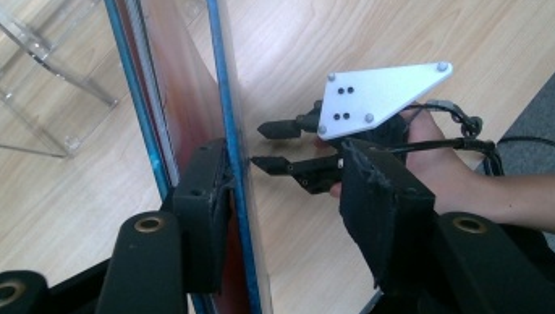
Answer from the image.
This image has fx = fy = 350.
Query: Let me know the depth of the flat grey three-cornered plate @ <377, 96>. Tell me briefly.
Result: 9.7 inches or so.
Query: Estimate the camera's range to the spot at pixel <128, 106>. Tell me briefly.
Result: Around 15.1 inches.
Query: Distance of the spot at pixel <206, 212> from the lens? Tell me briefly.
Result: Close to 3.0 inches.
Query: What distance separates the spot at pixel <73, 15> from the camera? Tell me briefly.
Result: 15.4 inches from the camera.
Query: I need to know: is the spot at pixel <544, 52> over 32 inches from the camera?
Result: No
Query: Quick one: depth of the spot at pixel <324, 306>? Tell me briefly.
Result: Somewhere near 14.8 inches.
